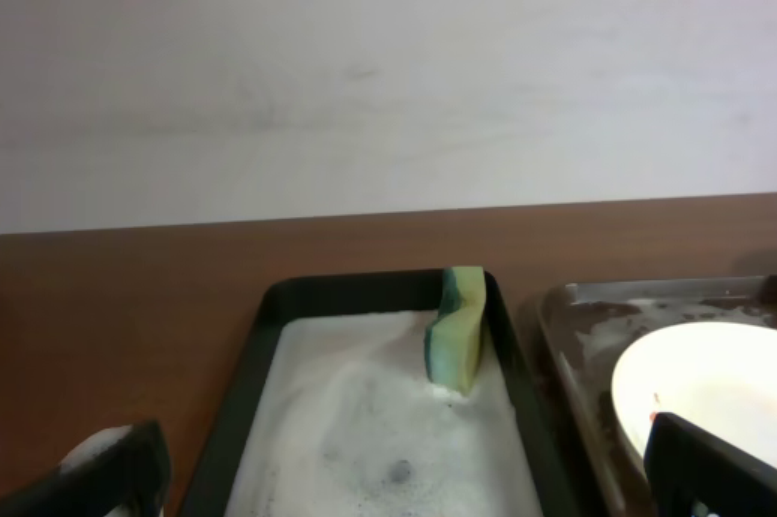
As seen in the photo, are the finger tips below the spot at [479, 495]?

No

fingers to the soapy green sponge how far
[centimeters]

Approx. 23.4 cm

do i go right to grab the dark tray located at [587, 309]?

Yes

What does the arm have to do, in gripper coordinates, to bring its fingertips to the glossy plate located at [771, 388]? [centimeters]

Right 24.9 cm, down 14.7 cm, forward 19.2 cm

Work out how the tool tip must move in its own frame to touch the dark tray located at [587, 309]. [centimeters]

Right 15.3 cm, down 14.4 cm, forward 29.4 cm

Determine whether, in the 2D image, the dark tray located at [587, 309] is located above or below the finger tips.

Above

